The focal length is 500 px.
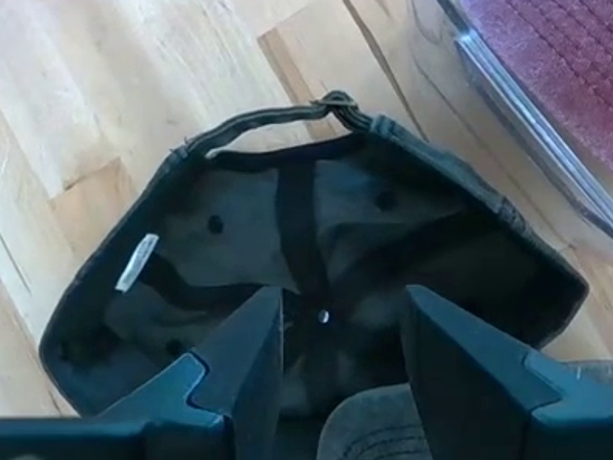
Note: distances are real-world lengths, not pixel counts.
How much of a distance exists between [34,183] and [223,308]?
0.118 m

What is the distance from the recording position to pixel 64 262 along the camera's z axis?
0.256 metres

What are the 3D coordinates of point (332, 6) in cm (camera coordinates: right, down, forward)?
(1.2, -10.3, 23.1)

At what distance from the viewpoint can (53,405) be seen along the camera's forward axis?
26.1cm

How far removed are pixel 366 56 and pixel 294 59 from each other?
33 mm

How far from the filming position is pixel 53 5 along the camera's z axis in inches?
9.79

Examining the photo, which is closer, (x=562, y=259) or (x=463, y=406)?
(x=463, y=406)

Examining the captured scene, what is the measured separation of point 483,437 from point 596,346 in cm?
18.9

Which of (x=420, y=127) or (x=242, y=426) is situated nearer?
(x=242, y=426)

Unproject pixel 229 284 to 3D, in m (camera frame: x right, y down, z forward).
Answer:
(-0.037, 0.026, 0.241)

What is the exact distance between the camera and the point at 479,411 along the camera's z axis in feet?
0.234

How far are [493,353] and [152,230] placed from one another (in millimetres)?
195

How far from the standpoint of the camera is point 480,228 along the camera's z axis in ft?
0.737

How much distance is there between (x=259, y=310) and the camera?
8.9cm

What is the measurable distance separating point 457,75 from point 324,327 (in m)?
0.131

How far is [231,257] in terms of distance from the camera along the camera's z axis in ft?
0.788

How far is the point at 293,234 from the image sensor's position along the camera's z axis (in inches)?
9.28

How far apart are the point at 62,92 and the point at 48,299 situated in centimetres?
10.6

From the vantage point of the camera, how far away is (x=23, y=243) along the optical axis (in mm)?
258

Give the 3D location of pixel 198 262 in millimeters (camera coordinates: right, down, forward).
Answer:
(-52, 16, 242)
